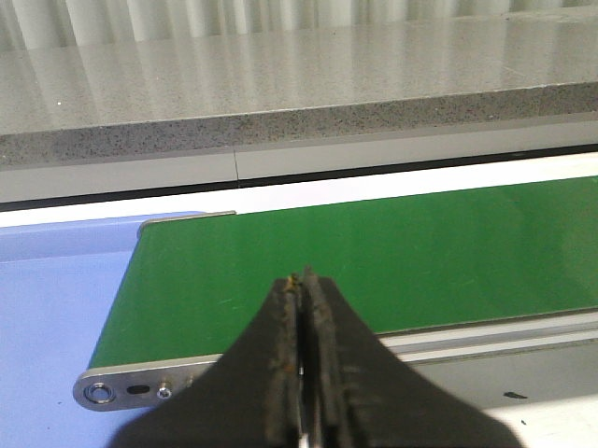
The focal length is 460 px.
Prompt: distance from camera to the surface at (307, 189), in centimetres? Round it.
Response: 55

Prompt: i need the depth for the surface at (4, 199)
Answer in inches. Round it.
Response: 22

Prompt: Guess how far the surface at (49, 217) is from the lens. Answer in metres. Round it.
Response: 0.52

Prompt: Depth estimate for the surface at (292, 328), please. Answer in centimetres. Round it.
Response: 9

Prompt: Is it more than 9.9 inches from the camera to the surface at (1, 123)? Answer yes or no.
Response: yes

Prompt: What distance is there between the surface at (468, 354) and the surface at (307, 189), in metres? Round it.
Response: 0.32

